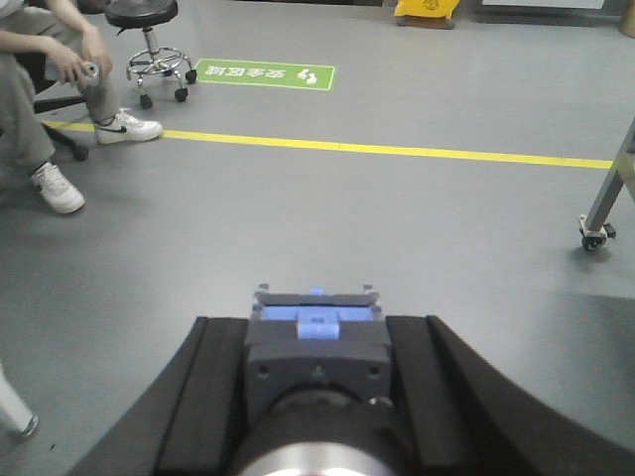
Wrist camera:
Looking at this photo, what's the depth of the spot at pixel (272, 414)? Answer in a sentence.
Looking through the camera, the spot at pixel (272, 414) is about 3.5 inches away.
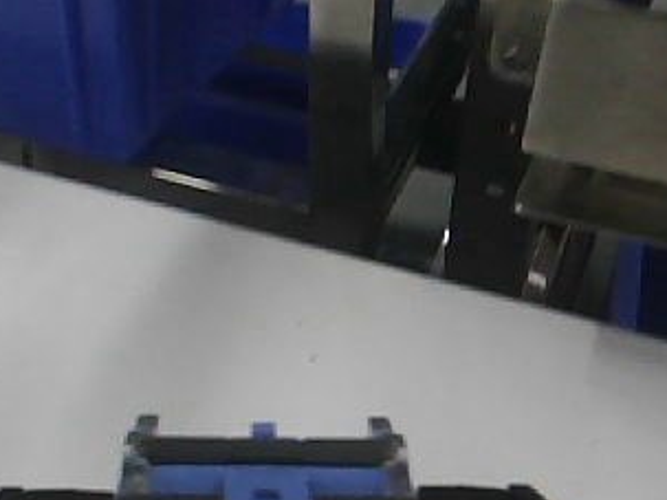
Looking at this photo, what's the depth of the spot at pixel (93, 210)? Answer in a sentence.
Looking through the camera, the spot at pixel (93, 210) is about 23.9 inches away.
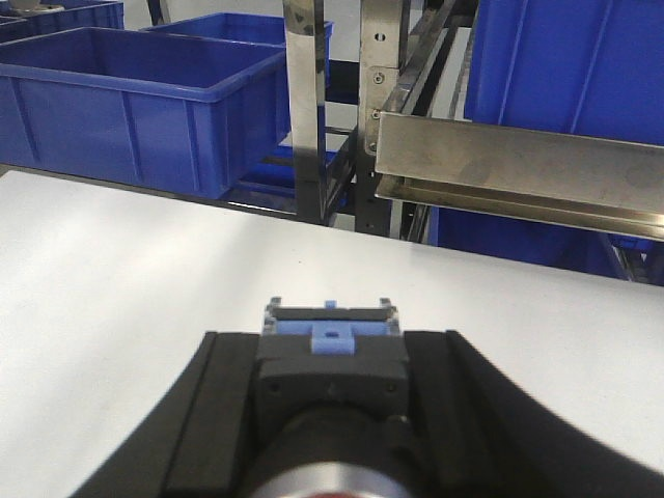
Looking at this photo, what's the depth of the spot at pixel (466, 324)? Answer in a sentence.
Looking through the camera, the spot at pixel (466, 324) is about 21.5 inches away.
